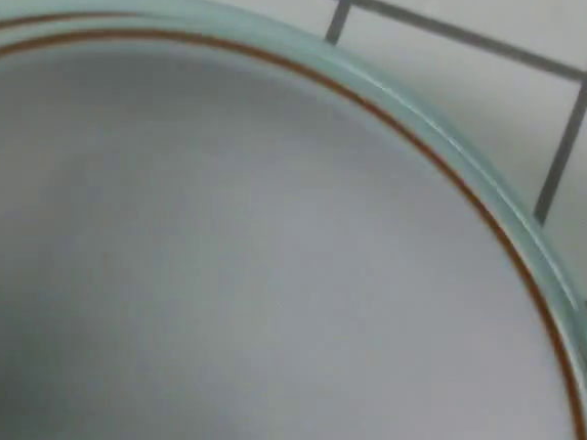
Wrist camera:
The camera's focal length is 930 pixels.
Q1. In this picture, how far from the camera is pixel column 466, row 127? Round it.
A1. 0.19 meters

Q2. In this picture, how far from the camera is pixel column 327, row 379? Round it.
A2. 0.17 meters

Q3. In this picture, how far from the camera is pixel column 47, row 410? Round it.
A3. 0.17 meters

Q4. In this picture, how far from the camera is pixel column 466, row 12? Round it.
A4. 0.19 meters

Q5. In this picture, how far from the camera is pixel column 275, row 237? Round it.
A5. 0.17 meters

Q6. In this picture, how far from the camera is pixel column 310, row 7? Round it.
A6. 0.19 meters

